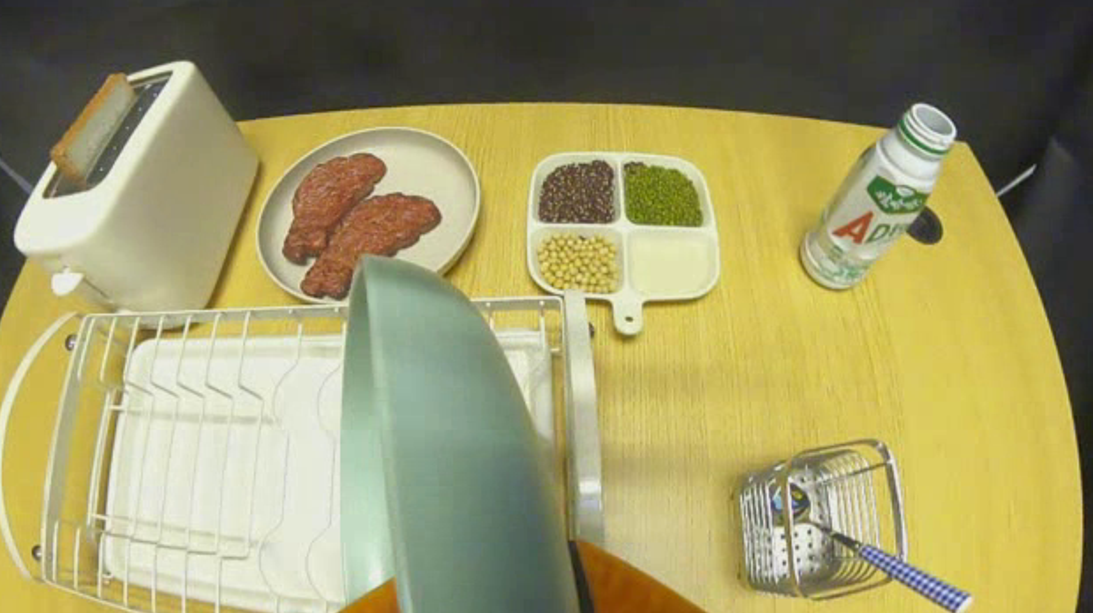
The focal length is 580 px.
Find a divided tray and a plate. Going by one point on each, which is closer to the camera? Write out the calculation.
Divided tray: at (619, 224), depth ~ 46.6 cm
Plate: at (455, 534), depth ~ 7.9 cm
Comparison: 7.9 < 46.6
Closer to the camera: plate
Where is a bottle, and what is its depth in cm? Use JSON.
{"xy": [877, 198], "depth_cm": 33.8}
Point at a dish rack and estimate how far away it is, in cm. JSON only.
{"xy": [173, 462], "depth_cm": 38.2}
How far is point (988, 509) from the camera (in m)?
0.340
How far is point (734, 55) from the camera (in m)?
0.570
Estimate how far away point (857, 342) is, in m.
0.426
